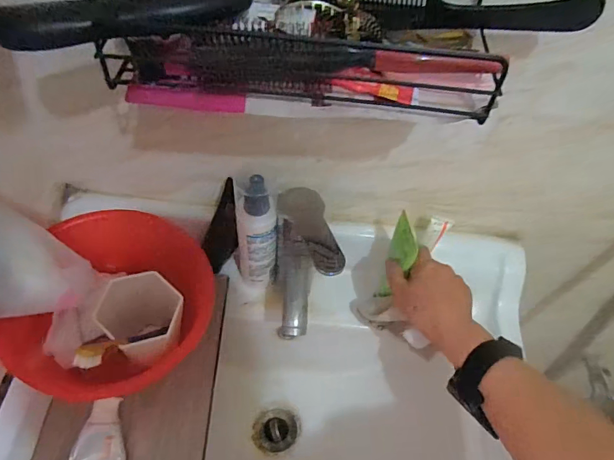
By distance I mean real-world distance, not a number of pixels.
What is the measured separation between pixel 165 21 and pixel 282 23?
0.084 meters

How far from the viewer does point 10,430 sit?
42.4 cm

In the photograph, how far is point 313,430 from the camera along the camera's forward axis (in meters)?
0.595

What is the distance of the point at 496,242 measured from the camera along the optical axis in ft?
1.859

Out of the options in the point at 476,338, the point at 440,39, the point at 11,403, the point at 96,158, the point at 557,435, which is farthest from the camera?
the point at 96,158

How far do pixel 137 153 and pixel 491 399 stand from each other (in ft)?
1.485

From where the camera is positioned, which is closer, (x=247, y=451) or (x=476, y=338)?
(x=476, y=338)

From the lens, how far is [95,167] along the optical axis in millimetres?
521

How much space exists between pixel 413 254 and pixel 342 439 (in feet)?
0.963

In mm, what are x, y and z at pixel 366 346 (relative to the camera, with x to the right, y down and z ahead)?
(84, 167, 598)

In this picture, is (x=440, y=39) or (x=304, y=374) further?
(x=304, y=374)

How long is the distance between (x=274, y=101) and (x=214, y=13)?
0.243 feet

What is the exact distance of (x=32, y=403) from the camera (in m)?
0.443

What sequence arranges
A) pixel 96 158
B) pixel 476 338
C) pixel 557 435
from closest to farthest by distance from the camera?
pixel 557 435 < pixel 476 338 < pixel 96 158

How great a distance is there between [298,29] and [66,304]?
0.957ft

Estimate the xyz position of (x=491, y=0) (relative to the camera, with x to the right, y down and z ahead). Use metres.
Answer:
(0.142, -0.176, 0.343)

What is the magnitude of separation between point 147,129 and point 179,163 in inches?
2.22

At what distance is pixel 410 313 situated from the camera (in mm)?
448

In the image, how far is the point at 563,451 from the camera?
0.973 feet

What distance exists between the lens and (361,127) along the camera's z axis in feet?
1.549

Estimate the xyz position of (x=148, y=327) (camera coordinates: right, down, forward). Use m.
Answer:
(-0.190, 0.117, 0.500)

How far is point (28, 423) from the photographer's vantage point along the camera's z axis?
17.00 inches

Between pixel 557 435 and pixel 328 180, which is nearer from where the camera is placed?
pixel 557 435
